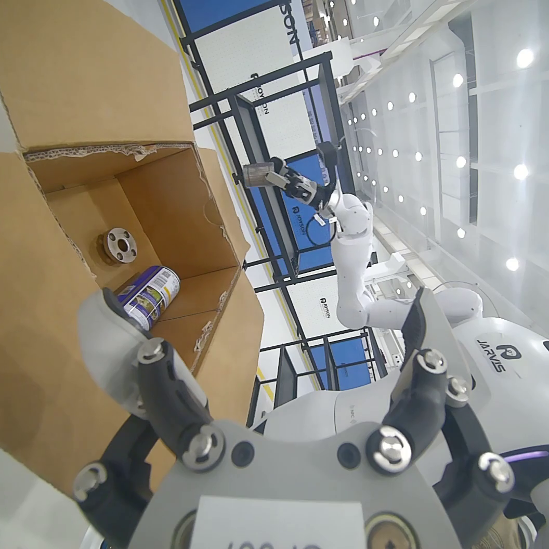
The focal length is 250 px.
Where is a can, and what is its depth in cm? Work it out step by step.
Location: (153, 295)
Edges: (136, 278), (166, 308)
Apparent size = √((166 - 136)² + (308 - 278)²) = 42 px
Physical size ≈ 6.3 cm
Distance = focal length · physical size / apparent size = 250 · 6.3 / 42 = 37.5 cm
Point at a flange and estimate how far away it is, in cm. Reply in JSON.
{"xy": [118, 245], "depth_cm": 37.9}
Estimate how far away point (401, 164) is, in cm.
589.0
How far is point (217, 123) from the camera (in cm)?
279.3
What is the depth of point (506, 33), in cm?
314.2
